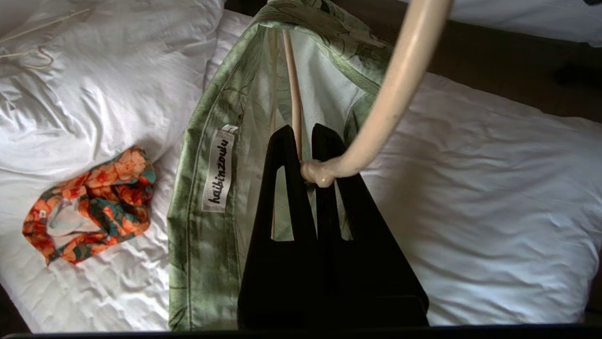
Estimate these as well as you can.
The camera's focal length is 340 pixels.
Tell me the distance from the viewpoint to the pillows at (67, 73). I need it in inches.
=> Its depth is about 35.7 in.
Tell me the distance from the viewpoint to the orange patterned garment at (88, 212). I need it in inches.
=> Its depth is about 36.2 in.
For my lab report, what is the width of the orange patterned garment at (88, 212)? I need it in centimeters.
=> Probably around 22.6 cm.
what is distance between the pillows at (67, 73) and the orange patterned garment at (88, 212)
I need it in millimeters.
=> approx 375 mm
